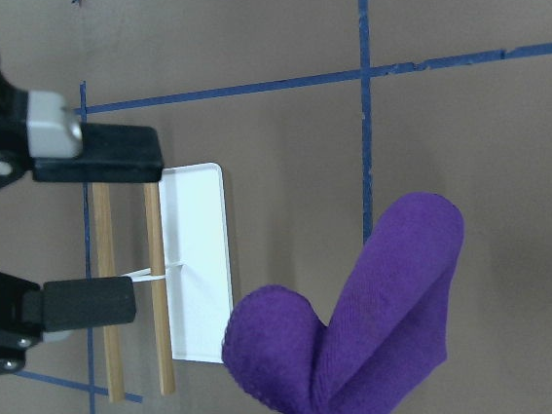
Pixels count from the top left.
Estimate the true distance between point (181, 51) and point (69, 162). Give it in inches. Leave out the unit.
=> 15
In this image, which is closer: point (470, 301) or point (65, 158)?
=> point (65, 158)
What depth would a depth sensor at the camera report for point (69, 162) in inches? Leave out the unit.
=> 9
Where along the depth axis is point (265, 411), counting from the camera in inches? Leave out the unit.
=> 21
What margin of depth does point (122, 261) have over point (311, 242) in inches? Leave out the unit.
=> 4
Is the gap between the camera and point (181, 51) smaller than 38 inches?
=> Yes
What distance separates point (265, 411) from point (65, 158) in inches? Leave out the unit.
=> 17
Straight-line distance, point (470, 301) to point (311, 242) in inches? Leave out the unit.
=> 7
